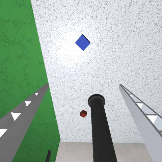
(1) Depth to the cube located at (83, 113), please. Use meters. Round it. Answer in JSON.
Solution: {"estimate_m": 0.55}
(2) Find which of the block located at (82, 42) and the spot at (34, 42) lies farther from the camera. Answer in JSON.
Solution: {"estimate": "spot at (34, 42)"}
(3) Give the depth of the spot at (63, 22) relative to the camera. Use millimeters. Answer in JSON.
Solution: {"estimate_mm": 371}
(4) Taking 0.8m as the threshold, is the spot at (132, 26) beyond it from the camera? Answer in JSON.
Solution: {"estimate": false}
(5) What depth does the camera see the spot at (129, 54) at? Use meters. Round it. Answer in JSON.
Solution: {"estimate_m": 0.42}
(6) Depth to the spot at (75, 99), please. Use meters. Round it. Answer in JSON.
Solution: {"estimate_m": 0.54}
